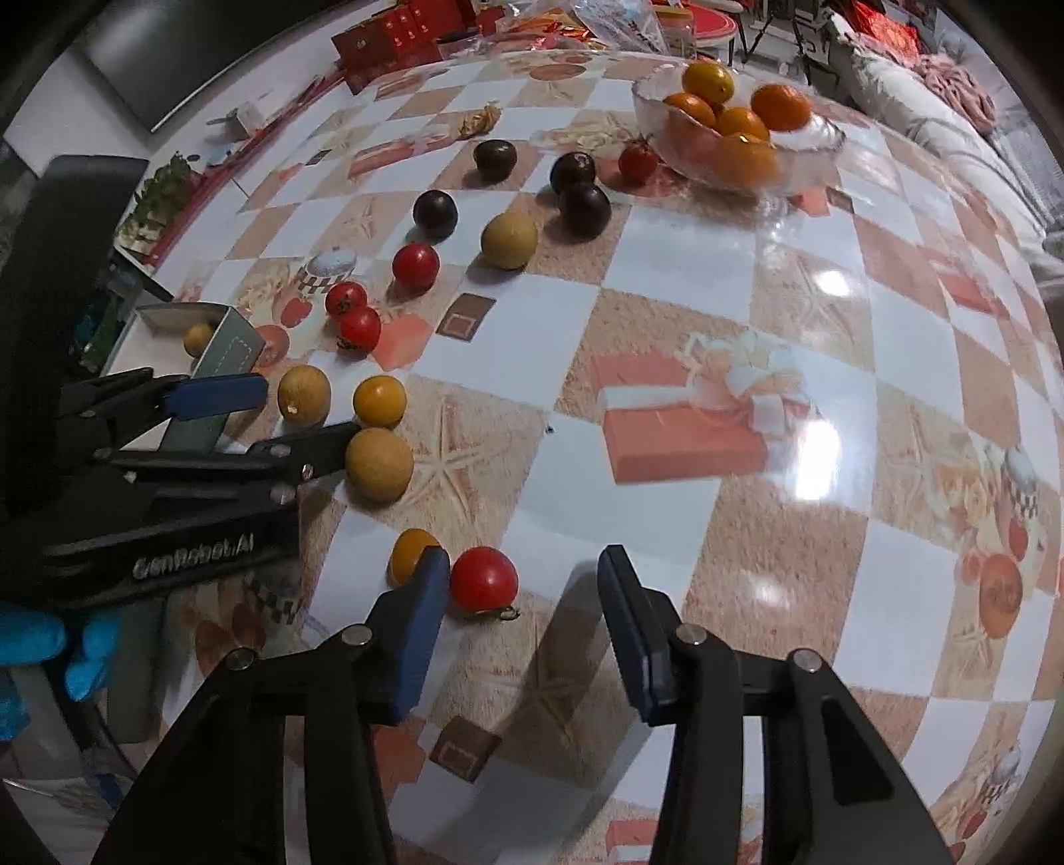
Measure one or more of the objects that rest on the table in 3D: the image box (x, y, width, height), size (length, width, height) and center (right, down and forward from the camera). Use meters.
- red cherry tomato: [337, 306, 44, 47], [0.019, 0.018, 0.016], [-0.079, -0.047, 0.177] m

